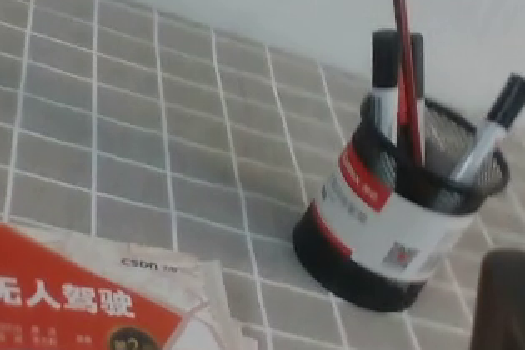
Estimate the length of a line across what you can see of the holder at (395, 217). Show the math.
Actual size ≈ 12.5 cm
Edges: (322, 284), (458, 114)
Apparent size = √((458 − 322)² + (284 − 114)²) = 218 px
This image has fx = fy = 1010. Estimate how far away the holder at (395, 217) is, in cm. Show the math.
Distance = focal length × actual size / apparent size = 1010 × 12.5 / 218 = 57.9 cm
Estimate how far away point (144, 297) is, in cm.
45.1
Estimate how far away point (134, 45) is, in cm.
70.5
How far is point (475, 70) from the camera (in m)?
0.835
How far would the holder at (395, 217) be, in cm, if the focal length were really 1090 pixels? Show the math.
Distance = focal length × actual size / apparent size = 1090 × 12.5 / 218 = 62.5 cm
